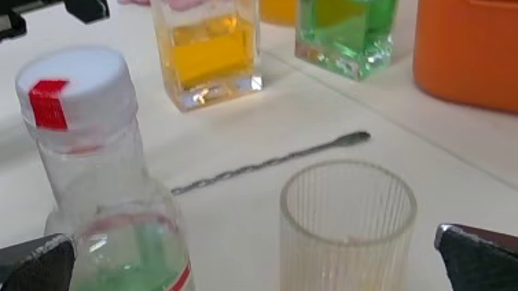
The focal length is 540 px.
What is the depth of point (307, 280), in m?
0.281
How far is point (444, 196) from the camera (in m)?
0.403
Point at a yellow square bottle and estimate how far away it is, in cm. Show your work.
Position in the image: (206, 36)
Endpoints: (156, 30), (259, 14)
Size in pixels = sqrt((259 - 156)^2 + (30 - 14)^2) = 104 px
Physical size: about 9.5 cm
Depth = focal length * physical size / size in pixels = 540 * 9.5 / 104 = 49.3 cm
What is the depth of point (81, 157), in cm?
18.8
